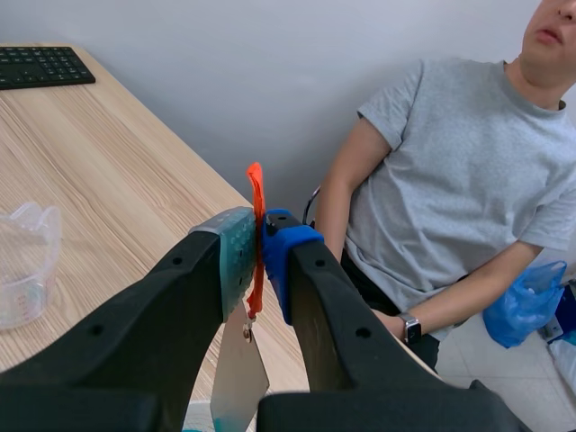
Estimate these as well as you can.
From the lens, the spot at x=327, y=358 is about 6.9 cm away.
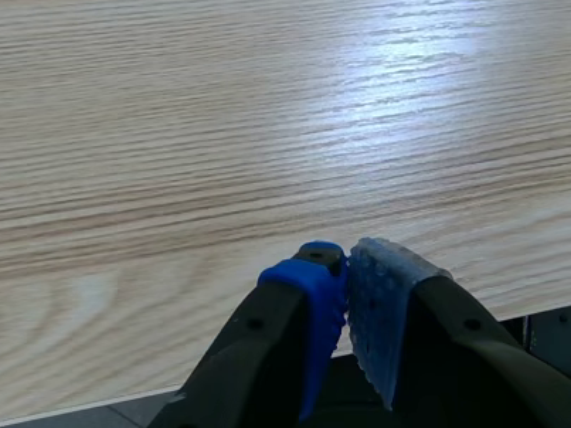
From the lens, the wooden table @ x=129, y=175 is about 16.3 cm away.
